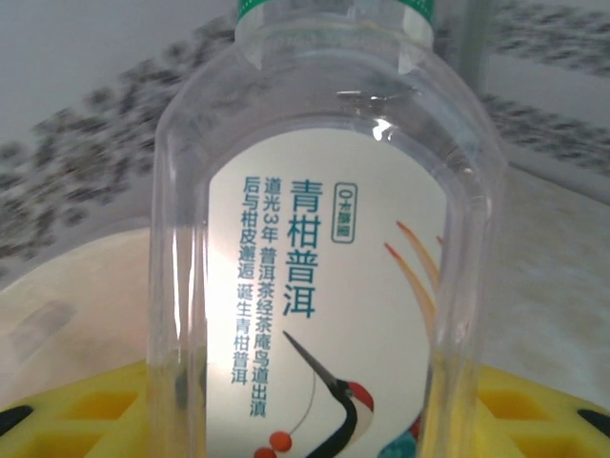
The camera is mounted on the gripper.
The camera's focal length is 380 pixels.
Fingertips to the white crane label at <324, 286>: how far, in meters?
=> 0.042
